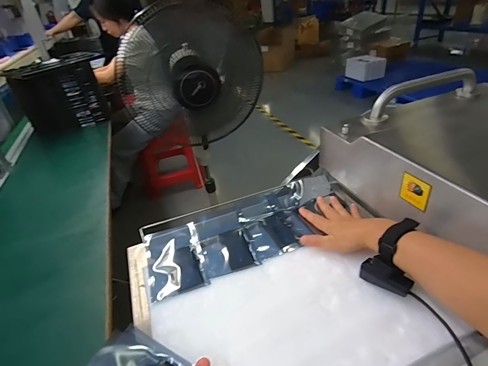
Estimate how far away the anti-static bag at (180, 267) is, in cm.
52.7
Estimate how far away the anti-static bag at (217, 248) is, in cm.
55.3
